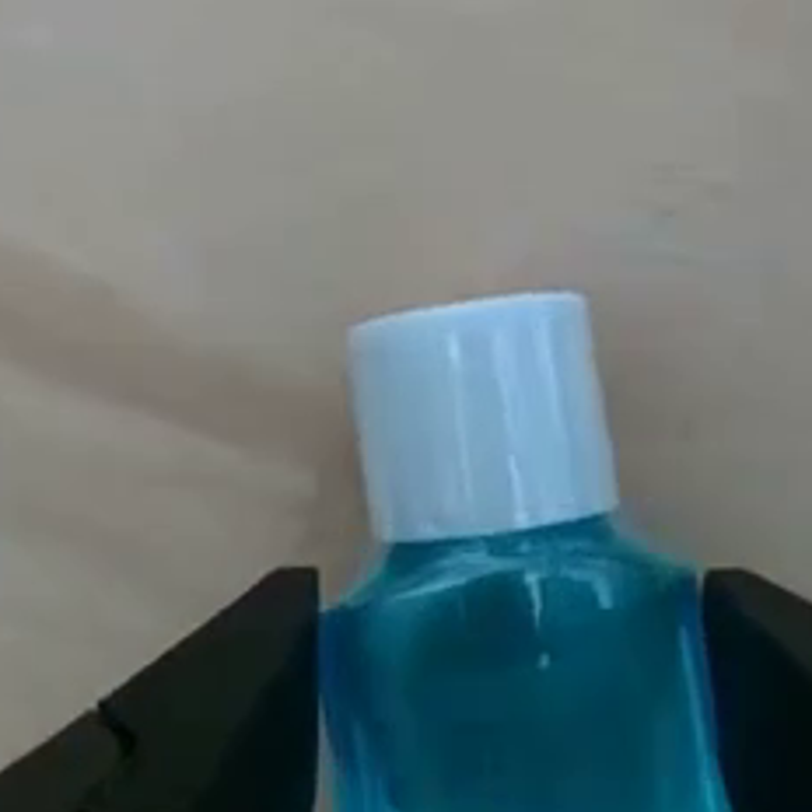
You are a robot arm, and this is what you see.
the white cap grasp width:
2.2 cm.
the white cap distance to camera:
9.8 cm.
